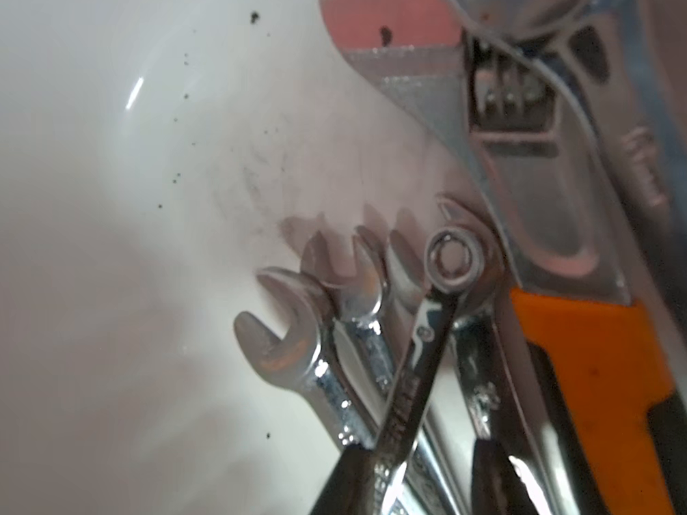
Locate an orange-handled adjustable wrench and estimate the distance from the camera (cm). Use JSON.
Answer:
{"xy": [571, 376], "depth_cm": 8.5}

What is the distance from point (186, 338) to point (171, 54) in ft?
0.237

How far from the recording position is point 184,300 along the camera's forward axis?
142 millimetres

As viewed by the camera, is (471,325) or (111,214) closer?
(471,325)

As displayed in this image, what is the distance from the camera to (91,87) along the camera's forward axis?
126mm

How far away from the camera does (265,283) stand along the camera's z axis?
128 millimetres

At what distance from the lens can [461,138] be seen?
0.087m

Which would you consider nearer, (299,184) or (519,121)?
(519,121)

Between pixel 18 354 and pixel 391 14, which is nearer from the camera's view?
pixel 391 14

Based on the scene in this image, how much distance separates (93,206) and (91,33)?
0.042 m

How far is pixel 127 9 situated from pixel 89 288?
6.5 cm

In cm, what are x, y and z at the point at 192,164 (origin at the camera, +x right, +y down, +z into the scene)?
(-4.0, -2.5, 13.3)

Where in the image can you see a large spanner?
(657, 162)

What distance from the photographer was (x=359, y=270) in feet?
0.374

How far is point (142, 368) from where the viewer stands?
0.132 metres

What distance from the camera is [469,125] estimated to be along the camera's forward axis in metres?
0.085

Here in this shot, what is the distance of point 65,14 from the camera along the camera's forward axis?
10.7 cm

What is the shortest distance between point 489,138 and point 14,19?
0.328 ft

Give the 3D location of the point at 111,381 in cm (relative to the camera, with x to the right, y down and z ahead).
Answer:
(-5.5, 2.7, 12.7)
